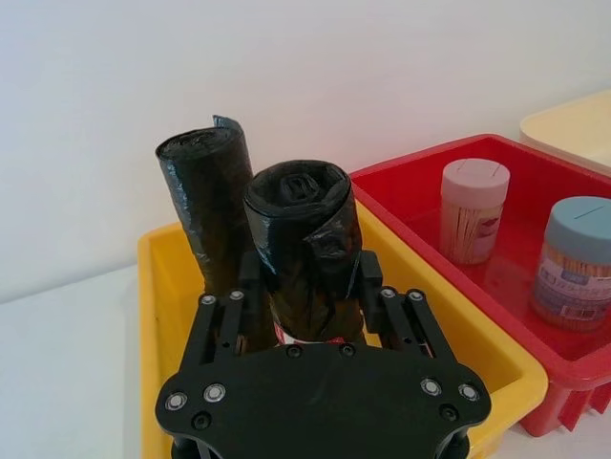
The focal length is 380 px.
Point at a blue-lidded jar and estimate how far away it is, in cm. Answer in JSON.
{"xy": [574, 264], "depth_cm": 25.2}
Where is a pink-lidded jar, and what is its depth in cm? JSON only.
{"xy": [474, 210], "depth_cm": 32.0}
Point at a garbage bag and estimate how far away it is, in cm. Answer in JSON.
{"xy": [305, 238], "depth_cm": 15.6}
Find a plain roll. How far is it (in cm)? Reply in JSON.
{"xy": [205, 206], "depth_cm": 21.4}
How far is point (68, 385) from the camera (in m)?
0.29
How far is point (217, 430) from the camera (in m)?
0.09
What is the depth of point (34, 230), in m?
0.37
